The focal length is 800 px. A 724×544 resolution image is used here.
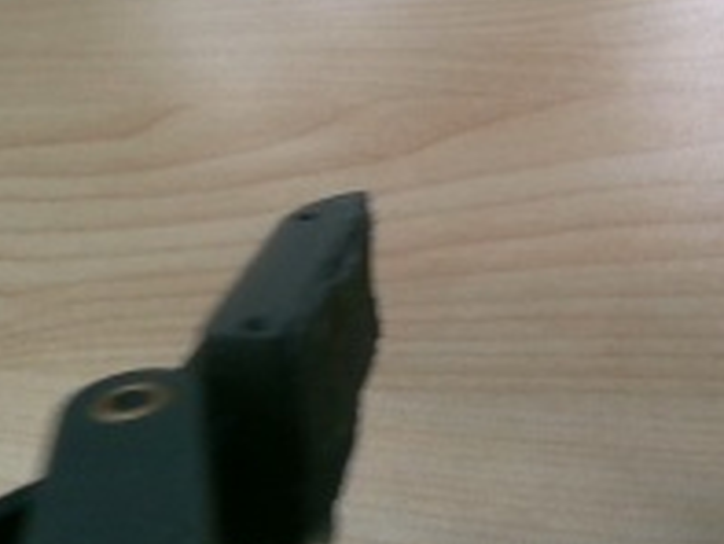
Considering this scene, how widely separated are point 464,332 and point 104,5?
19.7 cm

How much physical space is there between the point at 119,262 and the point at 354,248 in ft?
0.381

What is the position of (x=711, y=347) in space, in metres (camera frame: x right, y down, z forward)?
(0.062, 0.014, 0.136)

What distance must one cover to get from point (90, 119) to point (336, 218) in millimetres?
165

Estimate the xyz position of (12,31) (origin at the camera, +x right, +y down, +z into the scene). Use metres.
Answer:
(-0.114, -0.081, 0.285)

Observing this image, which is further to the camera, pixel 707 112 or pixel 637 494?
pixel 707 112

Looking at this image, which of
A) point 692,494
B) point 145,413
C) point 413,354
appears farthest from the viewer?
point 413,354

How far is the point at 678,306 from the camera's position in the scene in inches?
5.64

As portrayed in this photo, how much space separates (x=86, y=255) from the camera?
197 millimetres

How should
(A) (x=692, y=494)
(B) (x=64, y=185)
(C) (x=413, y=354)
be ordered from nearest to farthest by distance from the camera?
(A) (x=692, y=494), (C) (x=413, y=354), (B) (x=64, y=185)

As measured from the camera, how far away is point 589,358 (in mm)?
142

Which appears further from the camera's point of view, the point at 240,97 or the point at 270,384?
the point at 240,97

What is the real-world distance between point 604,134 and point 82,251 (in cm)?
12.4

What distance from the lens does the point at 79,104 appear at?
0.798 ft

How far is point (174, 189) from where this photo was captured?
0.205 meters

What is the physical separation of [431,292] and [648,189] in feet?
0.170

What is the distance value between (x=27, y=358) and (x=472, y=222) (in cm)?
9.5

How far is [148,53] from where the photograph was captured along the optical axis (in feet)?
0.833

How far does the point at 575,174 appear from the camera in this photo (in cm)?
17.3

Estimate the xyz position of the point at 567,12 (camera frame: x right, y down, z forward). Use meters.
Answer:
(0.058, -0.073, 0.216)

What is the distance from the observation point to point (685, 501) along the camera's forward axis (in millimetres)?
120

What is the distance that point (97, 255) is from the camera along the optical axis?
19.6 centimetres

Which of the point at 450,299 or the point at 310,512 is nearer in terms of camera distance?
the point at 310,512
